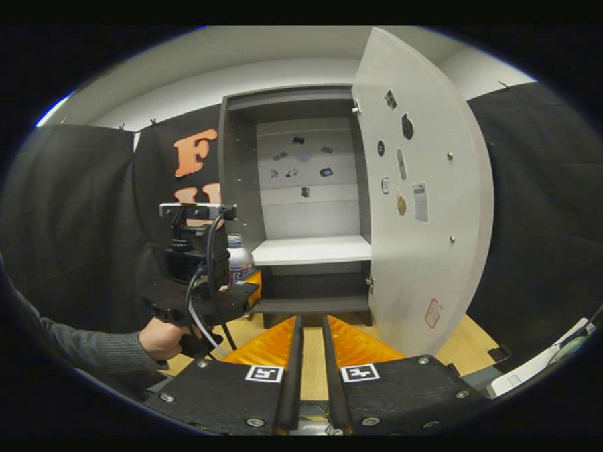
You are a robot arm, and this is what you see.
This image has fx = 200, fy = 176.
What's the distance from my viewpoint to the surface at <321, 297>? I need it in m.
0.685

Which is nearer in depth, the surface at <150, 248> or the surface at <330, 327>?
surface at <330, 327>

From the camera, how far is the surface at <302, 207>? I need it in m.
0.871

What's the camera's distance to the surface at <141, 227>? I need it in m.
0.869

